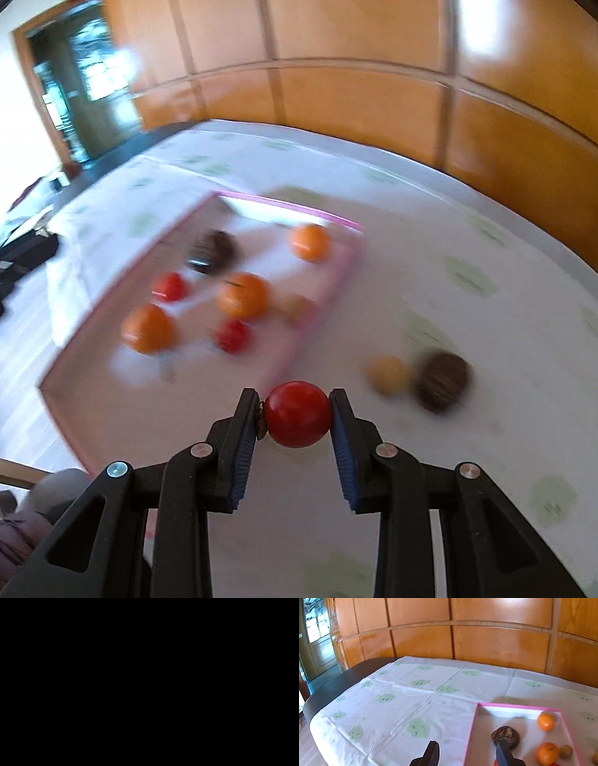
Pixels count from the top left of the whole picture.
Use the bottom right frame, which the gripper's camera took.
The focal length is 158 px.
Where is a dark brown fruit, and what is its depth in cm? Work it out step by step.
Position in the image: (506, 734)
Edge pixels: (491, 732), (520, 741)
Size in pixels = √((520 − 491)² + (741 − 732)²) = 30 px
Real size ≈ 5.0 cm
Depth = focal length × real size ÷ size in pixels = 158 × 5.0 ÷ 30 = 26.3 cm
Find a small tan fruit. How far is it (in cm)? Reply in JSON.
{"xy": [566, 751], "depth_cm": 22.2}
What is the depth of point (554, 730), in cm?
28.4
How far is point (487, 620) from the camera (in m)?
0.50
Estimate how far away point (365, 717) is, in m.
0.35
